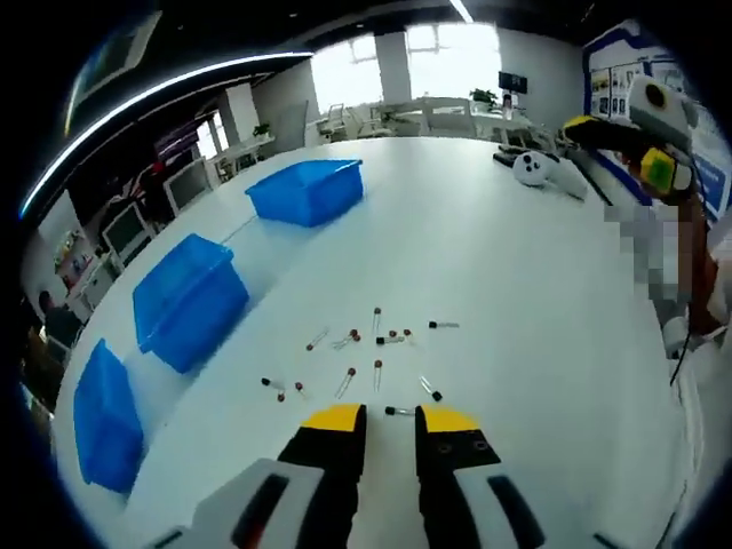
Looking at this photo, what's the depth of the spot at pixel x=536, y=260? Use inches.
Estimated at 7.7 in.
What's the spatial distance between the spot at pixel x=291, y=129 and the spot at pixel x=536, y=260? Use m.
Best guess: 1.535 m.
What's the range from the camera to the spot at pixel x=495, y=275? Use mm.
The spot at pixel x=495, y=275 sits about 191 mm away.
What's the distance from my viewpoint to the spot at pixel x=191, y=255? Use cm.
The spot at pixel x=191, y=255 sits about 26.0 cm away.
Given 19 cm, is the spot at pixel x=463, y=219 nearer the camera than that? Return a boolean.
False
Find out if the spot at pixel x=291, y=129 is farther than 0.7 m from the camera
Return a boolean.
True
